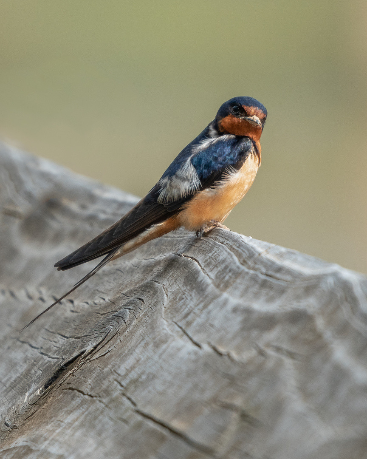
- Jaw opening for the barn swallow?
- The width of the barn swallow is 42 mm.
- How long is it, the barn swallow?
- At its longest, the barn swallow measures roughly 170 mm.
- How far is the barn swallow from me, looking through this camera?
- The distance between the lens and the barn swallow is 381 mm.
